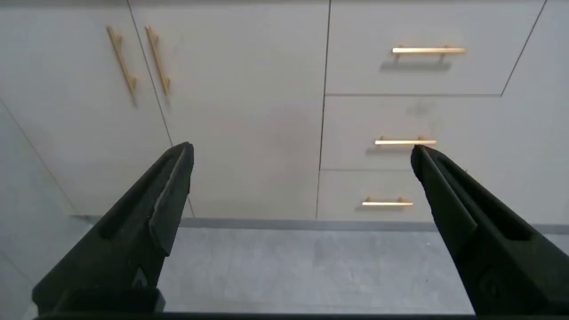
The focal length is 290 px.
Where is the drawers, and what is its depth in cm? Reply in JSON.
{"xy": [427, 80], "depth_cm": 60.0}
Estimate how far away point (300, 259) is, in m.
0.881
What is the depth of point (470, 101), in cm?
62.6
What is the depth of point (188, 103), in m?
0.665
